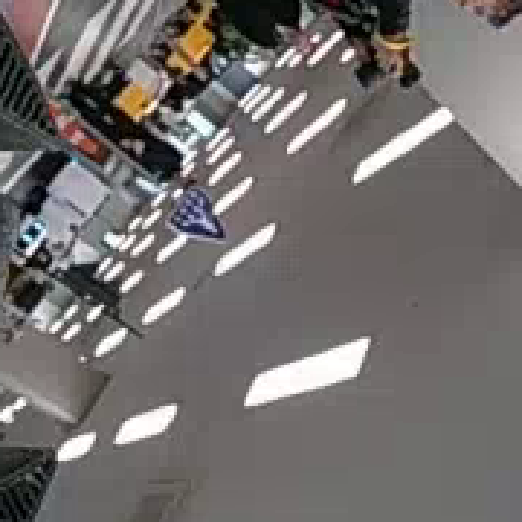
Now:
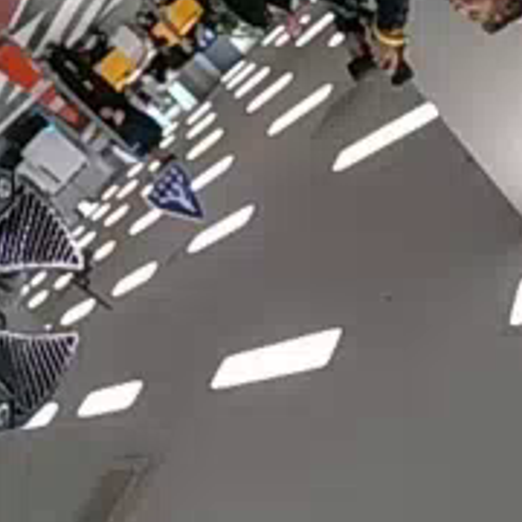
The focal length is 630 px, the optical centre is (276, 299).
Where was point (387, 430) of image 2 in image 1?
[422, 436]
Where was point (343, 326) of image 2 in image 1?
[372, 335]
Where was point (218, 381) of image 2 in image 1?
[251, 399]
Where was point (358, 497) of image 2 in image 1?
[397, 505]
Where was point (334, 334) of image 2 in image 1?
[364, 344]
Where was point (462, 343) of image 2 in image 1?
[493, 343]
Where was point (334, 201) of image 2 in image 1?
[356, 212]
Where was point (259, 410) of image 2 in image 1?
[293, 425]
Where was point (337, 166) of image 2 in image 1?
[357, 178]
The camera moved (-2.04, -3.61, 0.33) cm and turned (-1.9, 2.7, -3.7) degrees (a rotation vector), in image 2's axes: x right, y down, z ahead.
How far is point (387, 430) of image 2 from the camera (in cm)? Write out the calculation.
Same point in image 1: (422, 436)
Lens distortion: small
Corrected for the turn = (422, 436) rotated by (1.9, -2.7, 3.7) degrees = (382, 421)
Parallax in y = 421 - 430 = -9 px, too small to triangulate
Depth ≈ 274.9 cm
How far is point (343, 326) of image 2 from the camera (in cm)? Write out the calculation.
Same point in image 1: (372, 335)
Lens distortion: small
Corrected for the turn = (372, 335) rotated by (1.9, -2.7, 3.7) degrees = (340, 319)
Parallax in y = 319 - 326 = -7 px, too small to triangulate
Depth ≈ 365.1 cm
